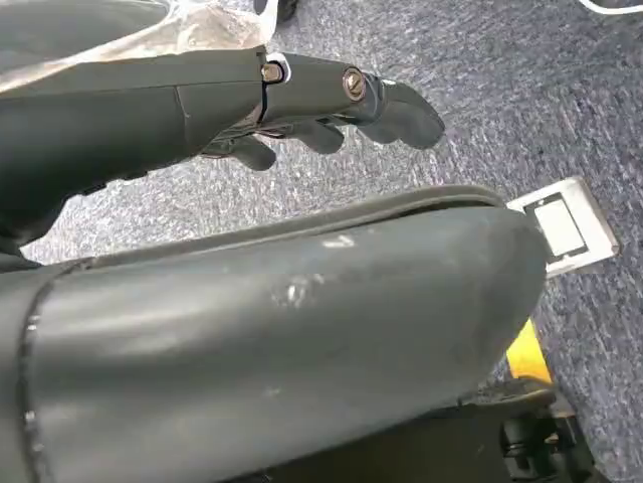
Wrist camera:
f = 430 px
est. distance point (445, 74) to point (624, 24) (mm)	268
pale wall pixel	Pale wall not visible.
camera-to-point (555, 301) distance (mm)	594
